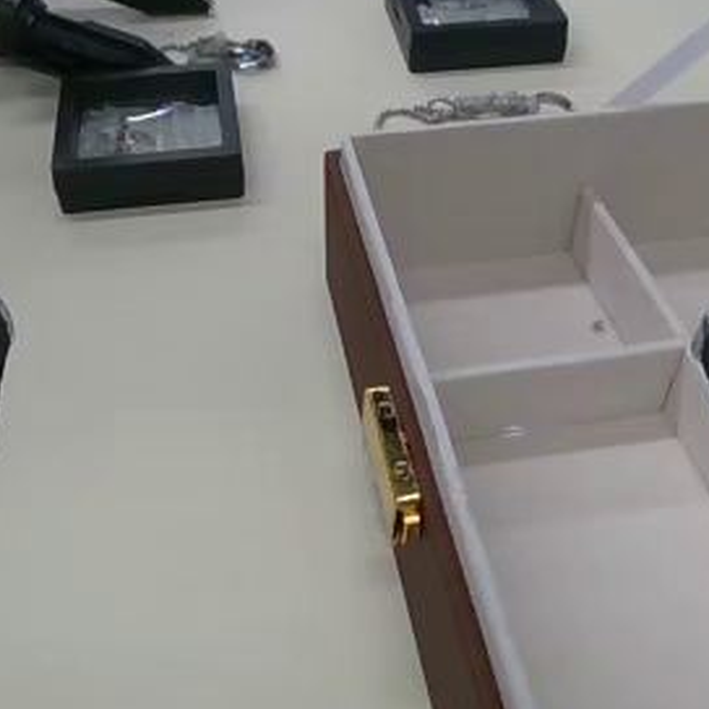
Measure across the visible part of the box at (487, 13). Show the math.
Physical size ~ 7.3 cm
Endpoints: (392, 19), (562, 9)
Apparent size = sqrt((562 - 392)**2 + (19 - 9)**2) = 170 px
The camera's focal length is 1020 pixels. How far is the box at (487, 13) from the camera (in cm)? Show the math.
Depth = focal length * physical size / apparent size = 1020 * 7.3 / 170 = 43.8 cm
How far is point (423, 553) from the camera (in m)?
0.214
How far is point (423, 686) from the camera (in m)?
0.233
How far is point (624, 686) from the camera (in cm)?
22.0
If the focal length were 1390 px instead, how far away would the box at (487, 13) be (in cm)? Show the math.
Depth = focal length * physical size / apparent size = 1390 * 7.3 / 170 = 59.7 cm
